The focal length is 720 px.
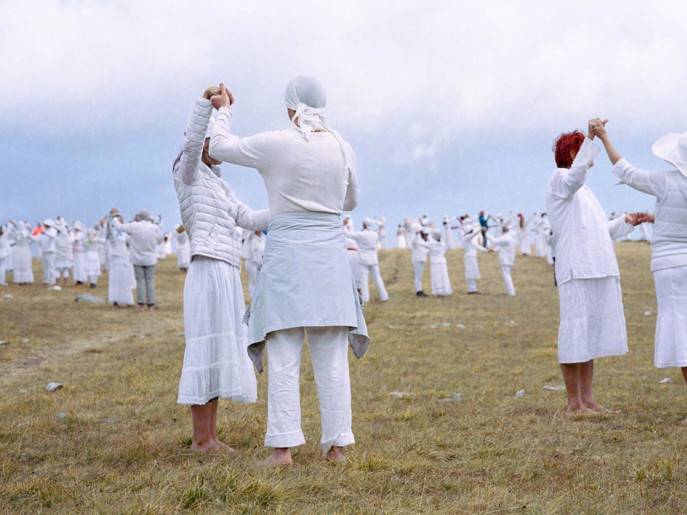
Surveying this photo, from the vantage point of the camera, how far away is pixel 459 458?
4430mm

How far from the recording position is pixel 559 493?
3543 mm

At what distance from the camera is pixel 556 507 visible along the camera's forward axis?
3262 mm

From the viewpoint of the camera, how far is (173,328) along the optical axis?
1526cm

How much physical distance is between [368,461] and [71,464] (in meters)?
1.82

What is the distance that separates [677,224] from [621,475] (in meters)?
2.31

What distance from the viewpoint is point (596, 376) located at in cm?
815

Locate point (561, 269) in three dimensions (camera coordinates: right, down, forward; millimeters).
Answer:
(1840, 99, 5998)

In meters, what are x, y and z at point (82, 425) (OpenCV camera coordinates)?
(-2.05, 1.32, 5.83)

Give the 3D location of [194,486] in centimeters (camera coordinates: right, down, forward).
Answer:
(-69, 106, 341)

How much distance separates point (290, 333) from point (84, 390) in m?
4.39

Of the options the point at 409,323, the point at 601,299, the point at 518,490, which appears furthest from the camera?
the point at 409,323

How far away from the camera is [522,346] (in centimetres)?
1131

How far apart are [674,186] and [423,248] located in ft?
56.2

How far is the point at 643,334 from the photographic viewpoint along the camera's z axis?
12782 millimetres

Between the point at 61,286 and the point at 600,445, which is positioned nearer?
the point at 600,445

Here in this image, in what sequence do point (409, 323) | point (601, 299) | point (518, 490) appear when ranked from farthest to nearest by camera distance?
point (409, 323) > point (601, 299) > point (518, 490)

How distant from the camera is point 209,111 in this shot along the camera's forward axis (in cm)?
437

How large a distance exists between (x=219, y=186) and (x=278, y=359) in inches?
52.3

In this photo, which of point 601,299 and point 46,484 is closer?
point 46,484

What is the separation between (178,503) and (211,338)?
148 cm

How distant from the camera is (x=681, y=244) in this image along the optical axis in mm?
5386

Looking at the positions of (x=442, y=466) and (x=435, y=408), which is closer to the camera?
(x=442, y=466)
